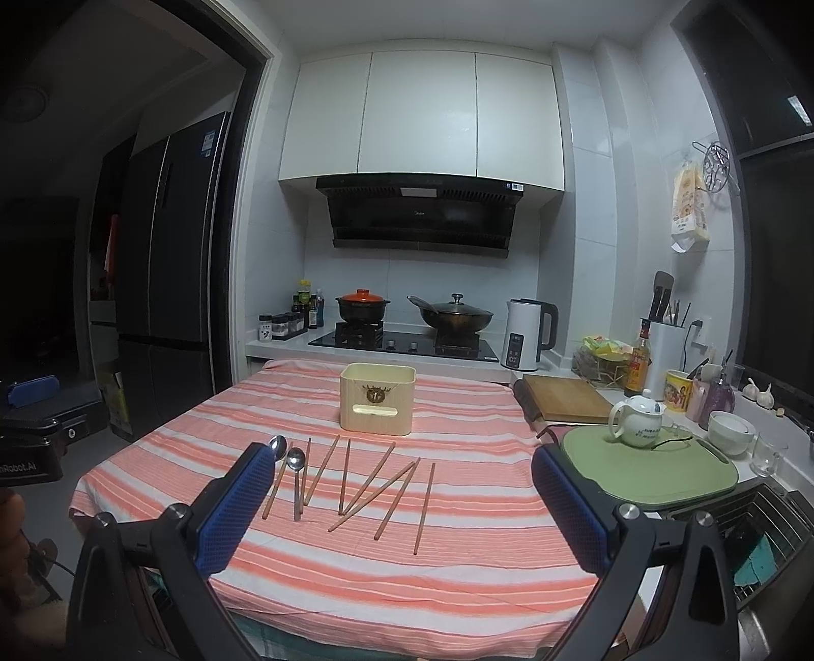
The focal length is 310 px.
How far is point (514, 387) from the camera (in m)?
0.921
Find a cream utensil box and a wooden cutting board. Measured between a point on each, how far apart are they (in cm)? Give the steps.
Cream utensil box: at (374, 393), depth: about 66.1 cm
Wooden cutting board: at (563, 400), depth: about 71.4 cm
Offset across the image: about 47.2 cm
Depth offset = 71.4 - 66.1 = 5.3 cm
Straight-line distance = sqrt(offset across the image^2 + depth offset^2) = sqrt(47.2^2 + 5.3^2) = 47.5 cm
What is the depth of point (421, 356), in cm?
117.2
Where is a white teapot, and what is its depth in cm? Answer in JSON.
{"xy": [640, 421], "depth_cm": 45.2}
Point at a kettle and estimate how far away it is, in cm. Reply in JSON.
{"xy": [524, 345], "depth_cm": 102.1}
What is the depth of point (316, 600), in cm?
25.3
